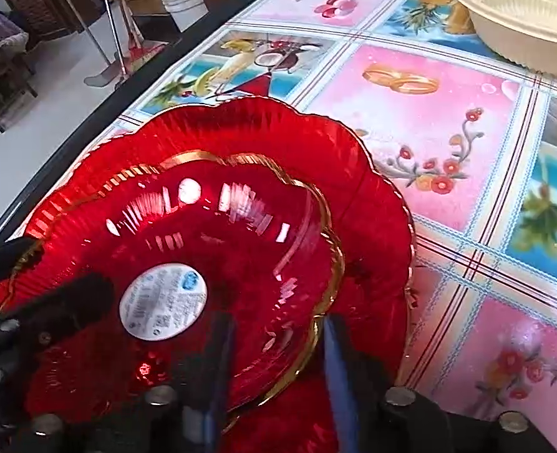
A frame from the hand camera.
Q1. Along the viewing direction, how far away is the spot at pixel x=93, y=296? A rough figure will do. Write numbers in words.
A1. thirteen centimetres

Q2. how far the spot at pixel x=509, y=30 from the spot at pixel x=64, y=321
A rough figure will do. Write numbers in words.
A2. twenty-eight centimetres

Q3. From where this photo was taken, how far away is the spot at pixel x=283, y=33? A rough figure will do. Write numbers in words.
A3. thirty-one centimetres

